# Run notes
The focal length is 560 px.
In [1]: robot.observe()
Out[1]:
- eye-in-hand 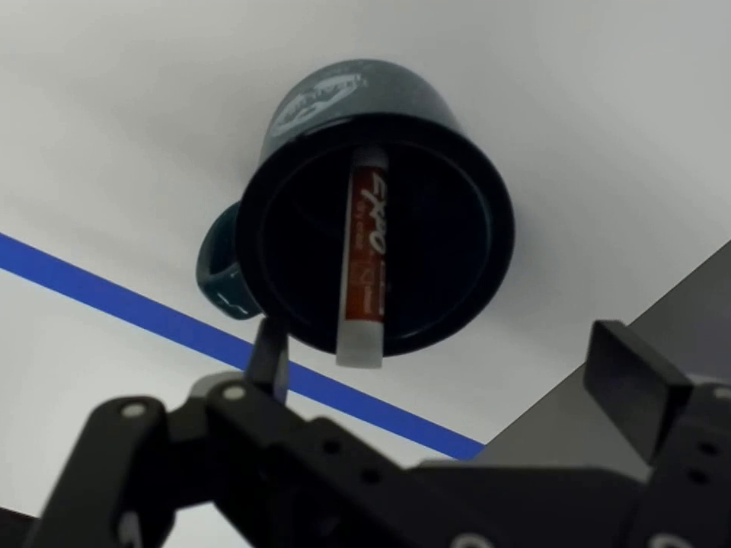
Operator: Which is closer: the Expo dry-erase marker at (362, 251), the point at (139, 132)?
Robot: The Expo dry-erase marker at (362, 251) is nearer.
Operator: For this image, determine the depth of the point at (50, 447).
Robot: Depth: 39.4 centimeters.
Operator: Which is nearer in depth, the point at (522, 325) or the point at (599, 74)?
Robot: That's the point at (599, 74).
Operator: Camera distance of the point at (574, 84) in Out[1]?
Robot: 26.4 centimeters from the camera.
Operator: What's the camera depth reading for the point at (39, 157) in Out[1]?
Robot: Roughly 26.7 centimeters.
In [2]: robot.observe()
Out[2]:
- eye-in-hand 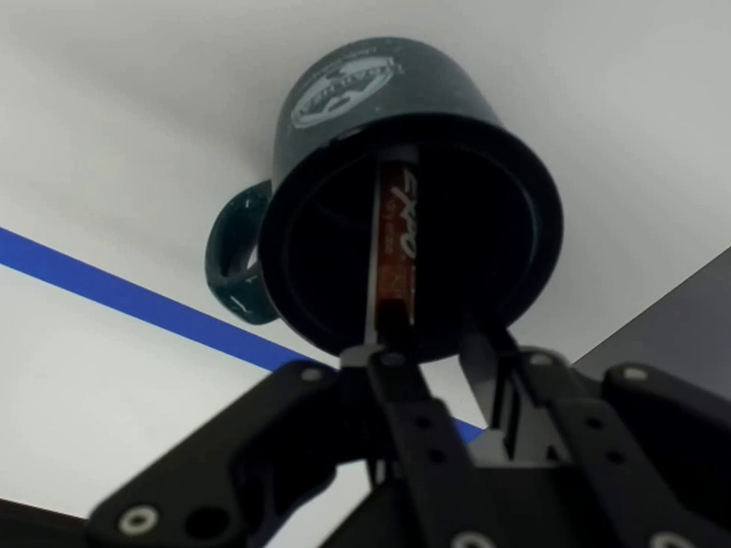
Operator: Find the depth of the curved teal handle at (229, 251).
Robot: The curved teal handle at (229, 251) sits about 24.0 centimeters away.
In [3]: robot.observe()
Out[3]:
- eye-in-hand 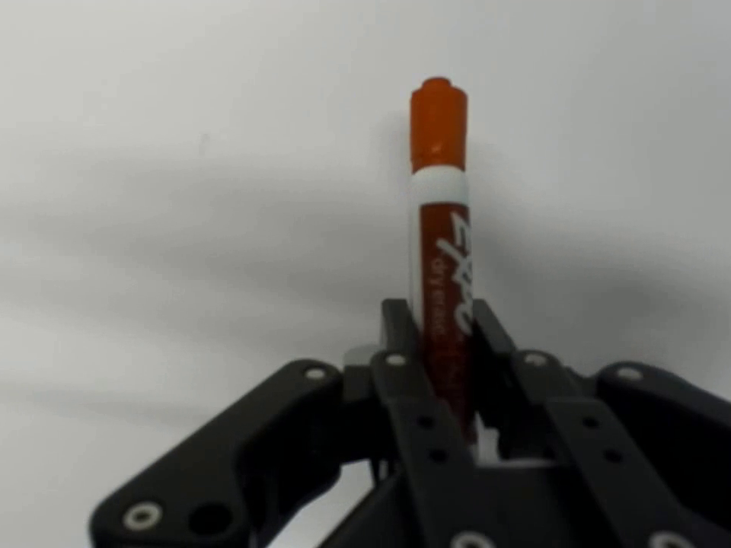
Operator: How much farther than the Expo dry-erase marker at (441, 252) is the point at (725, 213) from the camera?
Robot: The point at (725, 213) is farther by 10.8 centimeters.
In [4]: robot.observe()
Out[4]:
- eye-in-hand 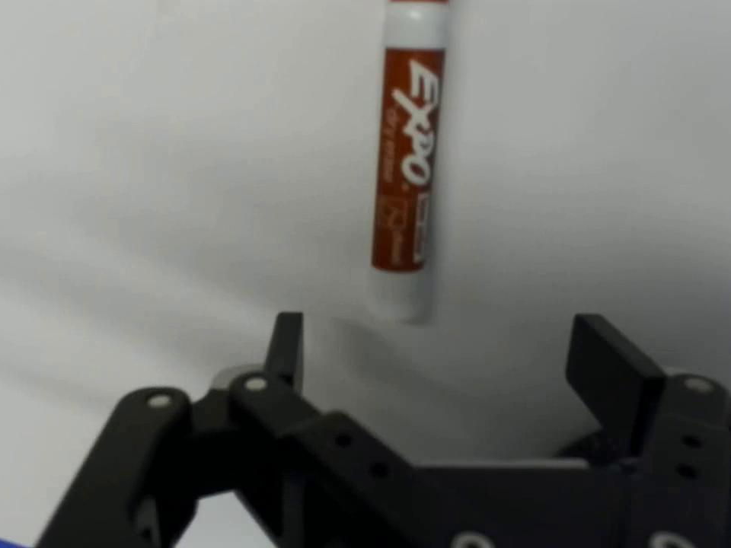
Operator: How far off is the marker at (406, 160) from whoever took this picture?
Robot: I'd say 15.6 centimeters.
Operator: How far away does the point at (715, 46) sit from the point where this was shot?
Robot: 16.1 centimeters, roughly.
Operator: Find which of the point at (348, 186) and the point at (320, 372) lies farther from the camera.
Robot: That would be the point at (320, 372).
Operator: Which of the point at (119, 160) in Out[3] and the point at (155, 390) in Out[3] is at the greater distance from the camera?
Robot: The more distant is the point at (155, 390) in Out[3].
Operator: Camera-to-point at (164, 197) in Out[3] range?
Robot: That's 20.5 centimeters.
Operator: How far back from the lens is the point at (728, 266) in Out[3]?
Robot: I'd estimate 27.3 centimeters.
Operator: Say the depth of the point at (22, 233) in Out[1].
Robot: That's 29.1 centimeters.
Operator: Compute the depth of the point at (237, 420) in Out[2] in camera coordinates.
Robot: 10.3 centimeters or so.
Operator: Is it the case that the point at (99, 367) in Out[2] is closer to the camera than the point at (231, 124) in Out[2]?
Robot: no
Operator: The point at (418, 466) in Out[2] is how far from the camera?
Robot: Somewhere near 8.6 centimeters.
